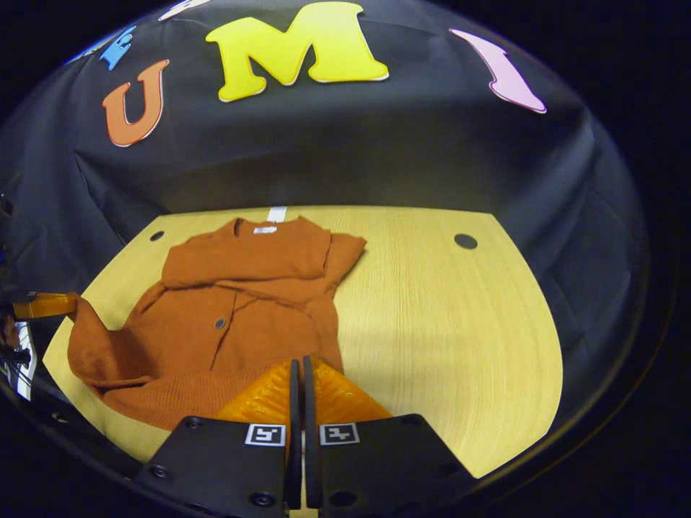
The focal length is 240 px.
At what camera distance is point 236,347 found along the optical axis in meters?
0.276

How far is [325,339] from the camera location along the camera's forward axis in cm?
29.3

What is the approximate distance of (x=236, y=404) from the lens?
7.7 cm

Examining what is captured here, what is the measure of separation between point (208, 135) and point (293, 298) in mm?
478

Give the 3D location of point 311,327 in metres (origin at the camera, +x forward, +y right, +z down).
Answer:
(0.312, -0.046, 0.111)

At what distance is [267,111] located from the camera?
1.226 ft

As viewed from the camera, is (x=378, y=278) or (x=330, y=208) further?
(x=330, y=208)

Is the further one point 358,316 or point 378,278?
point 378,278

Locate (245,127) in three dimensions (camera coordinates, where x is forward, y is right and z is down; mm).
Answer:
(400, -203, -338)

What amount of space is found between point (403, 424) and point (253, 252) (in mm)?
436

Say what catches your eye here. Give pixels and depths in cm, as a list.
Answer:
- garment (243, 316): 32.5 cm
- table (451, 323): 31.3 cm

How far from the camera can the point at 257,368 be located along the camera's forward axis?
0.250 metres

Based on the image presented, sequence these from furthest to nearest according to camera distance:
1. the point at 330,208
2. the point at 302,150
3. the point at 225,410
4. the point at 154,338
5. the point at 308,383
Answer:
the point at 330,208 → the point at 302,150 → the point at 154,338 → the point at 308,383 → the point at 225,410

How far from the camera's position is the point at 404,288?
0.378m

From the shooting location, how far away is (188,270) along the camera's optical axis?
0.374 metres

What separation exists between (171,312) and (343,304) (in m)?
0.307

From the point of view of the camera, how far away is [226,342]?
0.282m

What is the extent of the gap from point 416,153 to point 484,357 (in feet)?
1.511
